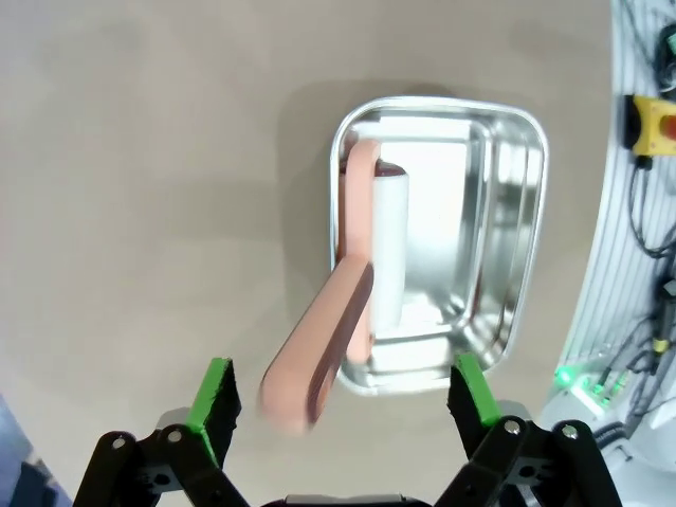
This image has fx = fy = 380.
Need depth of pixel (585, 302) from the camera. approx. 20.2 in
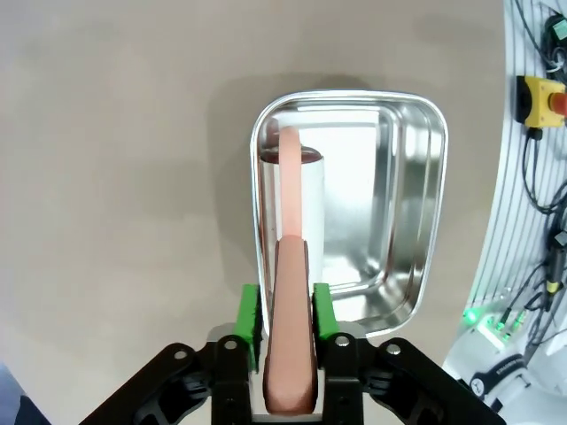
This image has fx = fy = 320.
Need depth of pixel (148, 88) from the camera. approx. 7.8 in
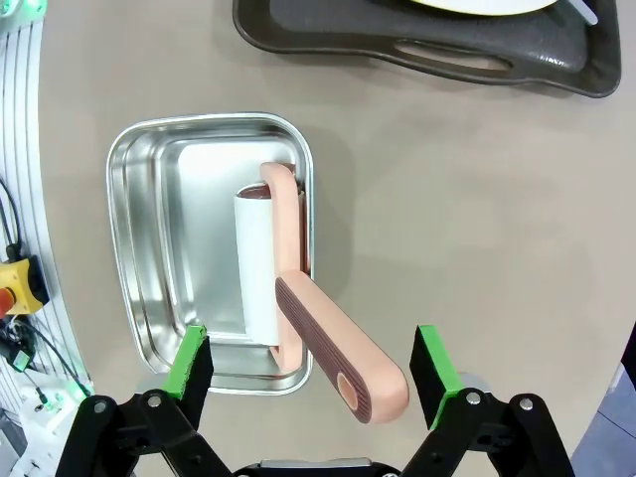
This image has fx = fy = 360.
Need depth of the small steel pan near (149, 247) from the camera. approx. 9.7 in
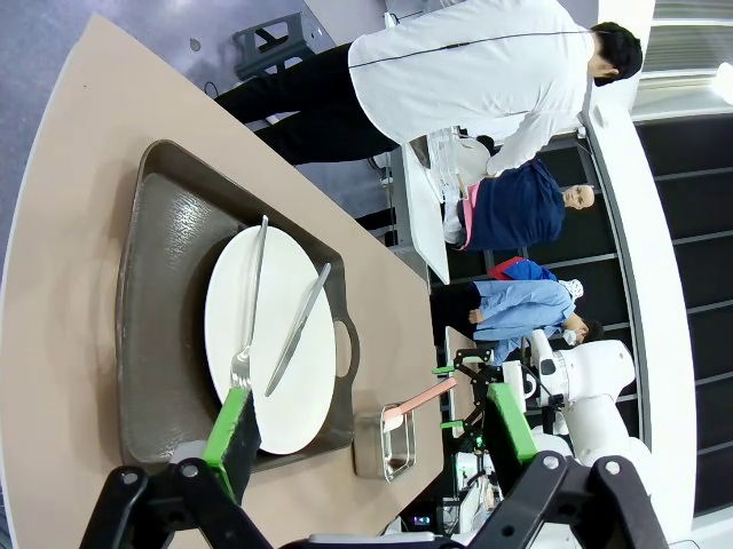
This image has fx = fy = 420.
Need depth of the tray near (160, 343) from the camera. approx. 12.5 in
